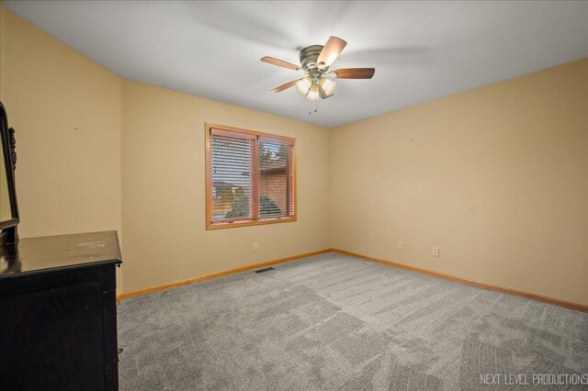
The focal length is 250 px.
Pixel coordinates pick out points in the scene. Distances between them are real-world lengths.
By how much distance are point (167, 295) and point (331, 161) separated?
3688 millimetres

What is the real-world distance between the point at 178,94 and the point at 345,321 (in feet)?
11.0

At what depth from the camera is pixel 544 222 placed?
2.71 m

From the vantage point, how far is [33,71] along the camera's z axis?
80.7 inches

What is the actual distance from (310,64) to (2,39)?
92.4 inches

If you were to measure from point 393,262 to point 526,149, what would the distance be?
2.29 metres

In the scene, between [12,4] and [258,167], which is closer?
[12,4]

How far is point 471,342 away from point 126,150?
3890 mm

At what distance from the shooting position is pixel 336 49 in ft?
6.05

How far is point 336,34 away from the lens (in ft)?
6.77

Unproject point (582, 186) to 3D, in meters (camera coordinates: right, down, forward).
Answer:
(2.90, -0.09, 2.49)

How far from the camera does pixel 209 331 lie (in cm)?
215

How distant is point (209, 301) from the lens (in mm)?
2758

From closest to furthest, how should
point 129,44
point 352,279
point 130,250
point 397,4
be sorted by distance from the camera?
point 397,4 < point 129,44 < point 130,250 < point 352,279

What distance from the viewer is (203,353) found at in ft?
6.10

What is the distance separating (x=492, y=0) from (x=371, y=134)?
269 centimetres

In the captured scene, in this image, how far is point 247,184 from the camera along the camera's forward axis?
13.0 ft

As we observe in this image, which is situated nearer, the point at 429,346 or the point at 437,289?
the point at 429,346

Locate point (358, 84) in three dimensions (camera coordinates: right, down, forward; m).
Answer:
(0.80, -1.37, 3.06)

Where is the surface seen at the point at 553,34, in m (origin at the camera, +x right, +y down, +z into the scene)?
(2.19, -1.36, 2.08)

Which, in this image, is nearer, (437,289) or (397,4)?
(397,4)

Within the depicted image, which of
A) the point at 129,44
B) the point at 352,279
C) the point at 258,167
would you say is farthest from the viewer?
the point at 258,167

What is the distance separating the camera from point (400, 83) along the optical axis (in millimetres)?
3055
